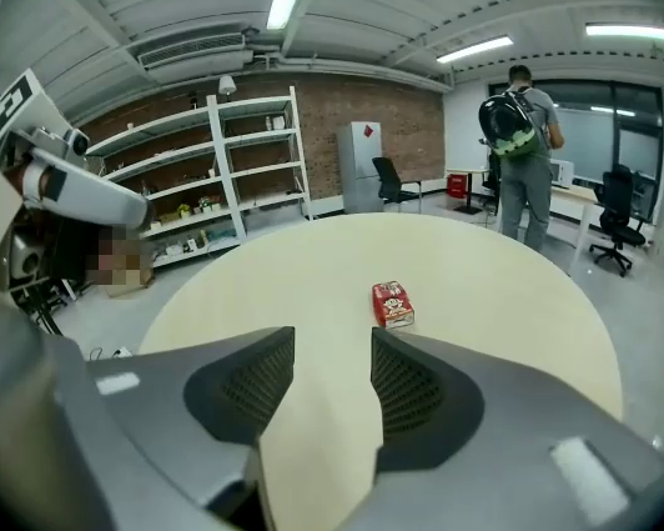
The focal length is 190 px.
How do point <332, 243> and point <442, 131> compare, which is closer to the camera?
The closer one is point <332, 243>.
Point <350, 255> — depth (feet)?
Its depth is about 1.7 feet.
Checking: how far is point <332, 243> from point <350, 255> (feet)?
Just about 0.3 feet.
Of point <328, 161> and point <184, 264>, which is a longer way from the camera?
My answer is point <328, 161>.
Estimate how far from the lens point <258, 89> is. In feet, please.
6.5 feet, roughly.
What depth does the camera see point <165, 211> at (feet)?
That's 7.1 feet.
